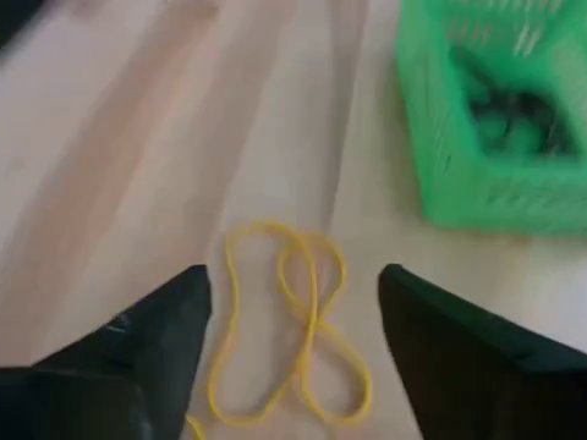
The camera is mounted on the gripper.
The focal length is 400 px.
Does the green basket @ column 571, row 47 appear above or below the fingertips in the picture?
Above
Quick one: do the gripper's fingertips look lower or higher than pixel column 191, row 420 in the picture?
Higher
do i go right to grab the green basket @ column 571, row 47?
Yes
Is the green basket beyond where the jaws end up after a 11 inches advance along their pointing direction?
No
